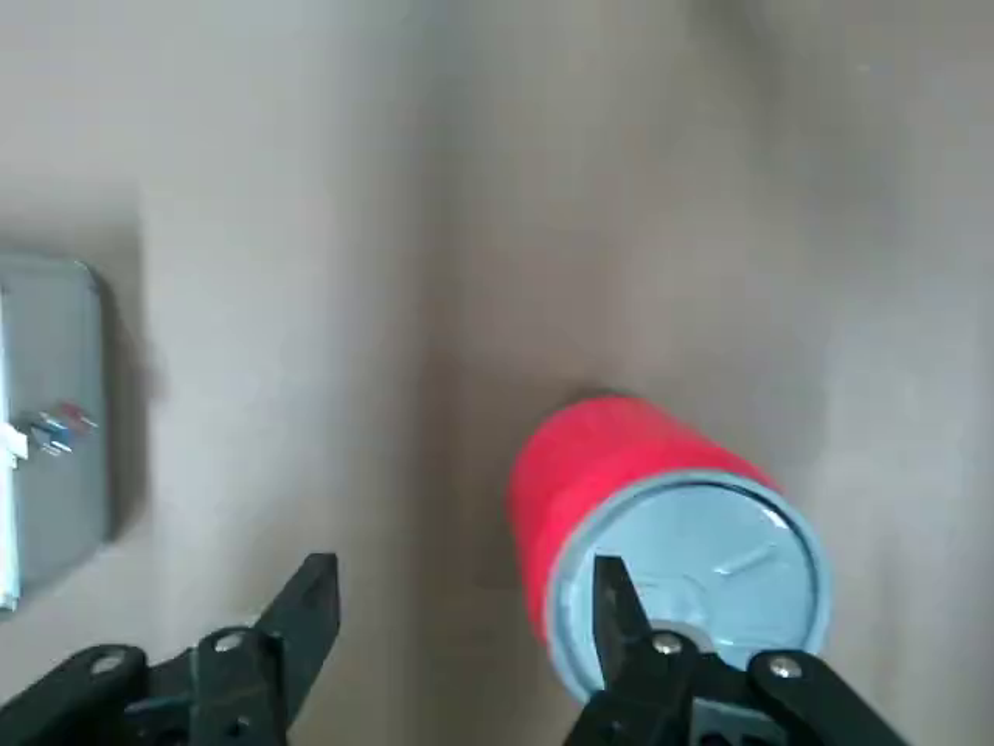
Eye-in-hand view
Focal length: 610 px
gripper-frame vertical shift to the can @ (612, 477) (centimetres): down: 3.0
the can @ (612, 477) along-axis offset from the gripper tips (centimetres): 19.5
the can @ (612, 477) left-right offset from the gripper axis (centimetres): right: 7.1
